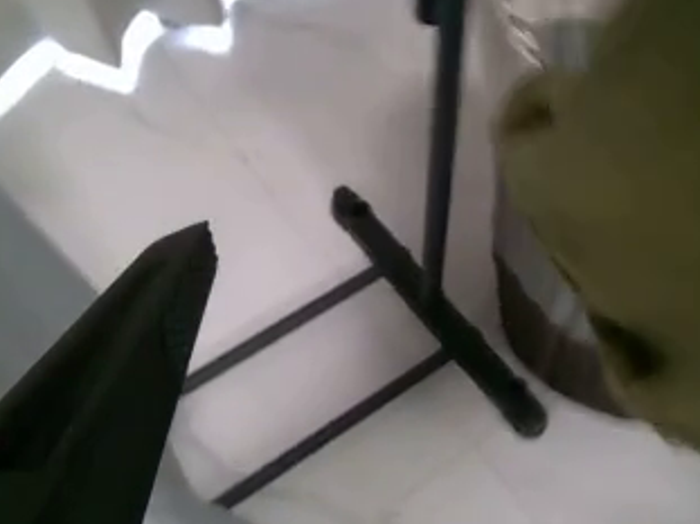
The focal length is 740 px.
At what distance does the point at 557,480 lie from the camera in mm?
786

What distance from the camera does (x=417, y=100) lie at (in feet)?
3.56

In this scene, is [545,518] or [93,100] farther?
[93,100]

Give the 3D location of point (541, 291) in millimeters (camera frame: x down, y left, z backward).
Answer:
(28, -182, -675)

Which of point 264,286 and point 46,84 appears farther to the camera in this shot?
point 46,84

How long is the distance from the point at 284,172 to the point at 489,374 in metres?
0.40

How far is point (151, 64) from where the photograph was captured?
3.699 ft

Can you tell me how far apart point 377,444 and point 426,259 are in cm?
21.8

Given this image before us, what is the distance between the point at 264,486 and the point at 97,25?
2.132ft

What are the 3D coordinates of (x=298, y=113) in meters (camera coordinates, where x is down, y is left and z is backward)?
(-0.217, 0.072, -1.081)

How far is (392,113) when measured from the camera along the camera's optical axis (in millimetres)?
1076

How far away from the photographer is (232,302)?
0.92 metres

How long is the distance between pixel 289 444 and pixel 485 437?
0.723 ft

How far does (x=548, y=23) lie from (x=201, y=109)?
1.797 ft

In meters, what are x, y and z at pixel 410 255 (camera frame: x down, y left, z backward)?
(-0.009, -0.079, -0.914)

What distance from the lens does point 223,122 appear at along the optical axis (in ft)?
3.53

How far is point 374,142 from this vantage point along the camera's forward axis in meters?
1.05

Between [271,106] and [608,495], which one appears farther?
[271,106]

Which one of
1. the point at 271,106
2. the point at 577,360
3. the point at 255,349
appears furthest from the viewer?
the point at 271,106

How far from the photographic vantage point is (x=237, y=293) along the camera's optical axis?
0.93 m

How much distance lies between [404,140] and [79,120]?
460 millimetres

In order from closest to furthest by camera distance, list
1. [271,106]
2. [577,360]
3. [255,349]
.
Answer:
[577,360] → [255,349] → [271,106]

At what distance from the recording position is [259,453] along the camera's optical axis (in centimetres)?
81.8
